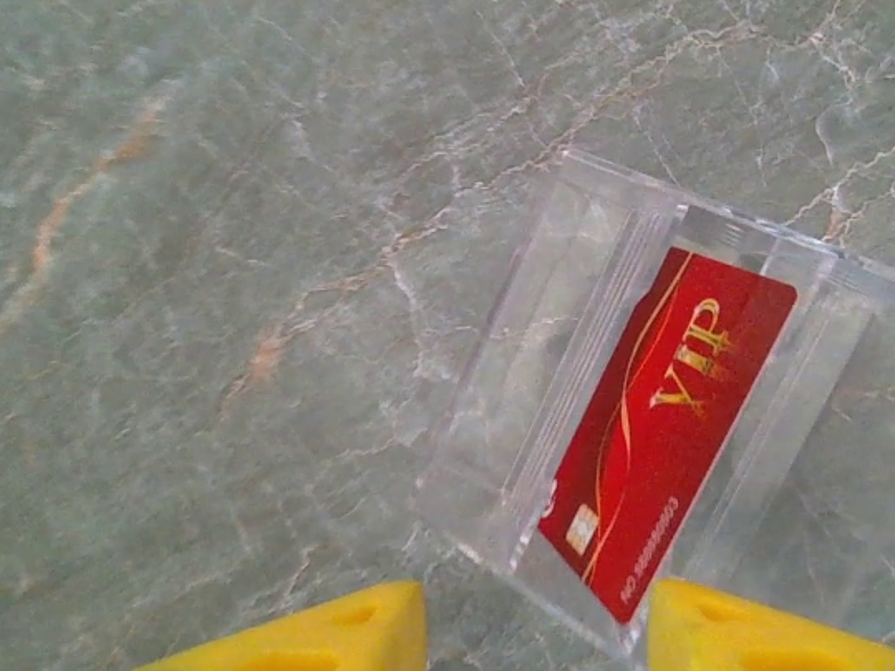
> Need the red credit card near column 698, row 338's length.
Approx. 84 mm
